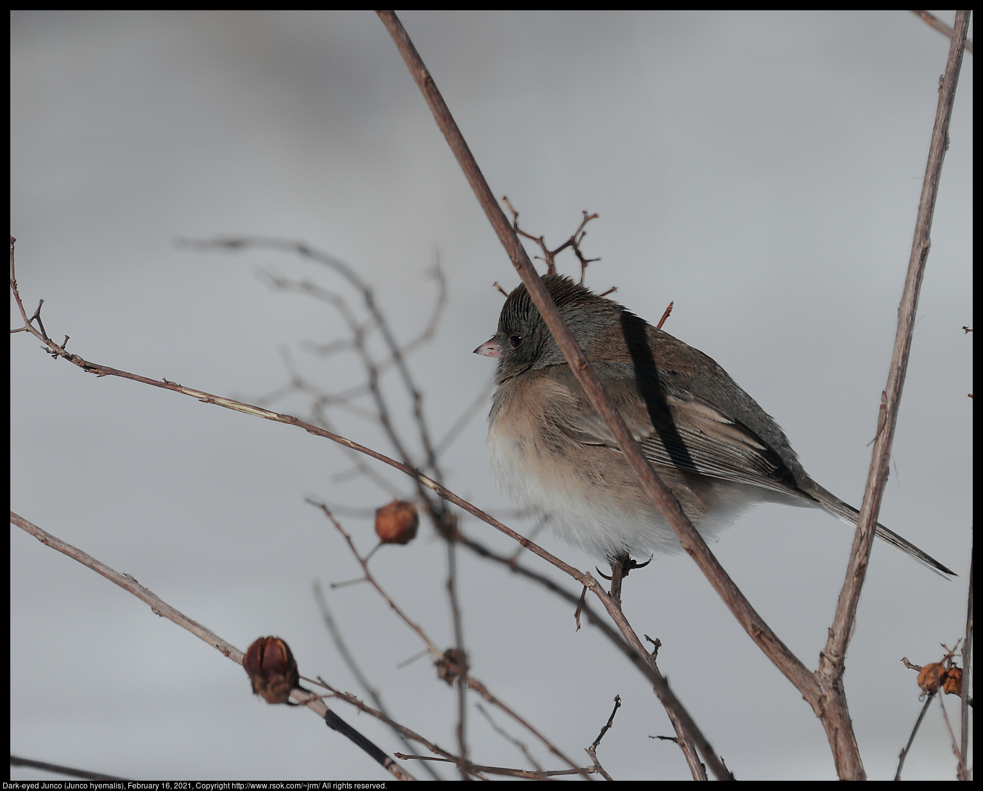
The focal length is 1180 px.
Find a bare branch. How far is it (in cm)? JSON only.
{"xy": [208, 637], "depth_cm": 33.8}
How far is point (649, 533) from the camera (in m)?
0.499
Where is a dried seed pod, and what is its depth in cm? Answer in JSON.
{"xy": [271, 669], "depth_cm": 31.9}
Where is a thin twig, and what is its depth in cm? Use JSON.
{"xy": [885, 436], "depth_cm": 33.5}
